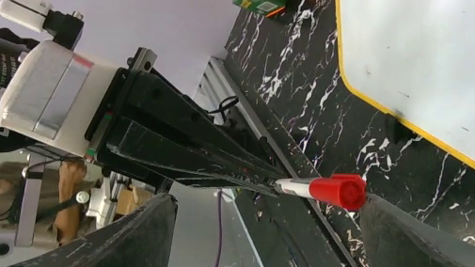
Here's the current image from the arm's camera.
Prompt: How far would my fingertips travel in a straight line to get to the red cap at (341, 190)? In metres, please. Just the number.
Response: 0.030

